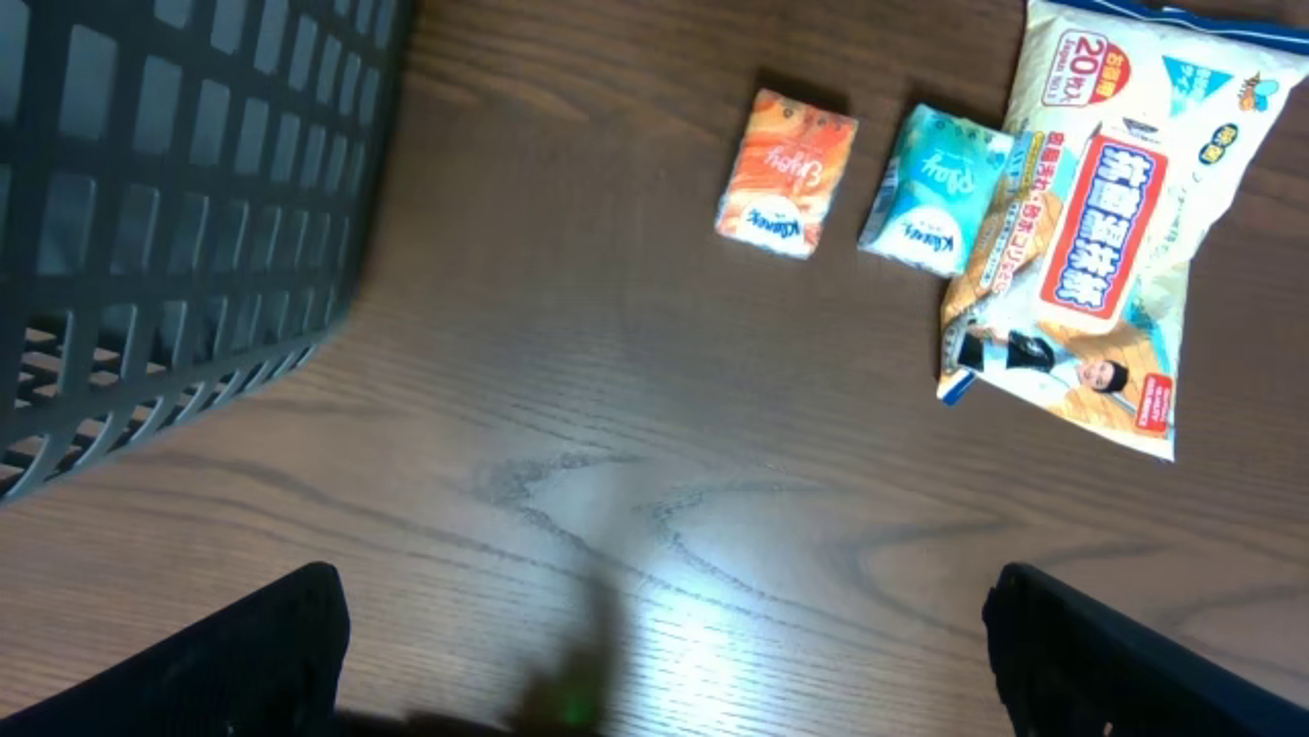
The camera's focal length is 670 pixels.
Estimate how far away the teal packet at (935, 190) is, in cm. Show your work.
True size ≈ 7.4 cm
Opposite edges: (909, 262), (963, 119)
Size in the image = √((963 − 909)² + (262 − 119)²) = 153 px
Depth = focal length × true size / size in the image = 670 × 7.4 / 153 = 32.4 cm
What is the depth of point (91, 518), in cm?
41.1
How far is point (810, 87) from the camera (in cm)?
35.6
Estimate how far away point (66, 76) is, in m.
0.15
